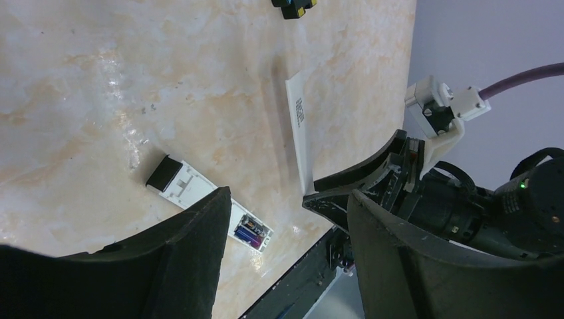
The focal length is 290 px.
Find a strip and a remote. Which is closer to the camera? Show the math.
Strip: pixel (299, 126), depth ~ 29.8 cm
Remote: pixel (190, 184), depth ~ 21.5 cm
Compare the depths: 21.5 < 29.8
Answer: remote
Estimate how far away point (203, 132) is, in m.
0.24
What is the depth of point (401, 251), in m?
0.08
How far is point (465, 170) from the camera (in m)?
0.68
